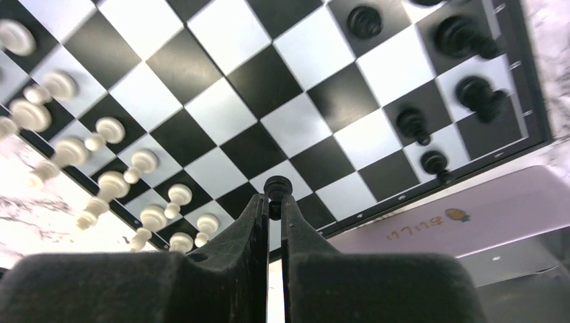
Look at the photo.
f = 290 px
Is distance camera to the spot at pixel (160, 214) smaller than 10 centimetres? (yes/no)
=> no
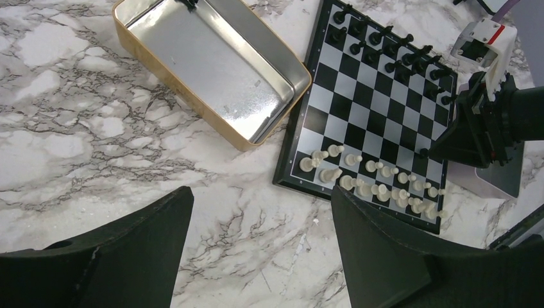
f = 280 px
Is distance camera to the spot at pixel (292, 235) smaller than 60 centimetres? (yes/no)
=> yes
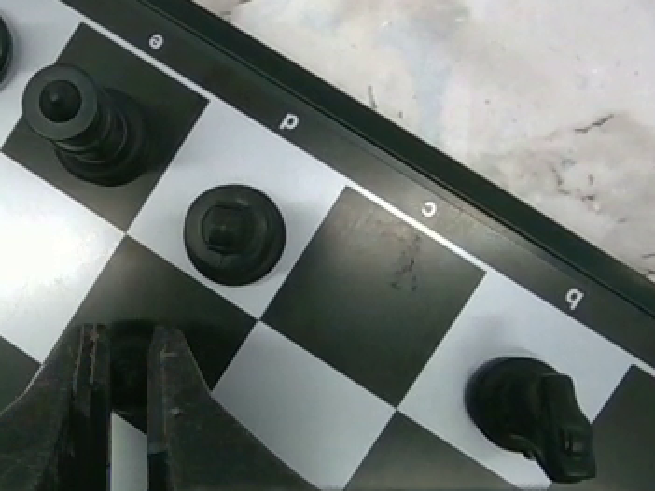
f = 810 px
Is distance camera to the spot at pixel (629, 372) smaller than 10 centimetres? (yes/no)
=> no
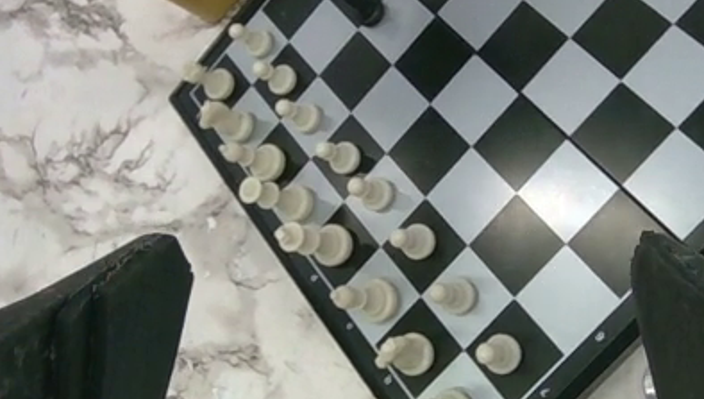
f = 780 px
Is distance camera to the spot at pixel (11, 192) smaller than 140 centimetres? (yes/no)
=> yes
